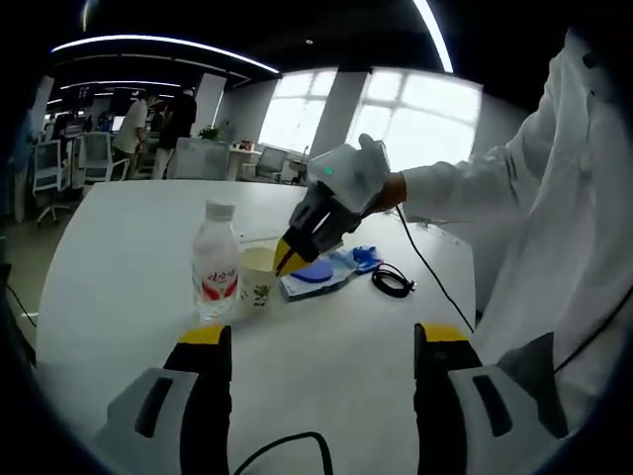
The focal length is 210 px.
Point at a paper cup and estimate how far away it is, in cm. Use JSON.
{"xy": [258, 277], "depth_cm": 26.8}
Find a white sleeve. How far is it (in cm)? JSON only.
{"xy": [497, 182], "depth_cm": 21.8}
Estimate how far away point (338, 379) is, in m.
0.227
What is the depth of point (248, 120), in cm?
439.7
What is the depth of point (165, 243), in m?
0.356
